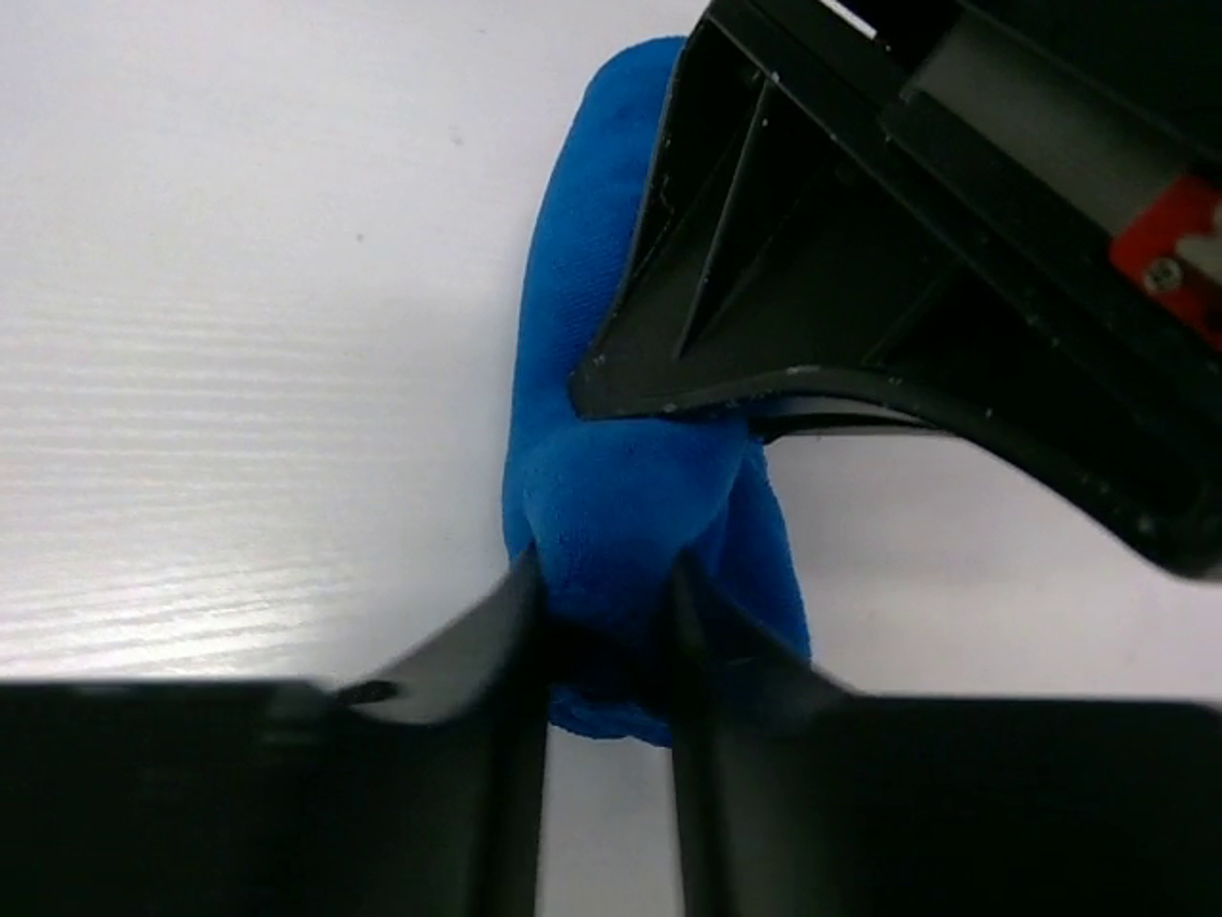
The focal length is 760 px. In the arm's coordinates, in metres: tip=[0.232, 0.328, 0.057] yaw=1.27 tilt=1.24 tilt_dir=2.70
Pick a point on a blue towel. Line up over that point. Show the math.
Blue towel: pixel (631, 505)
Going straight down, the gripper lands at: (605, 544)
Offset right in the image: about -0.005 m (measured in the arm's xy plane; from this camera angle, the point appears right of the landing spot)
Offset up in the image: about 0.000 m
Image right, in the arm's axes = (cos(yaw), sin(yaw)) = (cos(1.27), sin(1.27)) = (0.296, 0.955)
Image up, in the arm's axes = (-sin(yaw), cos(yaw)) = (-0.955, 0.296)
Move = offset right * image right + offset up * image up = -0.005 * (0.296, 0.955) + 0.000 * (-0.955, 0.296) = (-0.001, -0.005) m
Target = tip + move = (0.232, 0.328) + (-0.001, -0.005) = (0.231, 0.323) m
Length of the move = sqrt((-0.001)^2 + (-0.005)^2) = 0.005 m
Lined up before moving (within 0.02 m)? 0.005 < 0.02, so yes
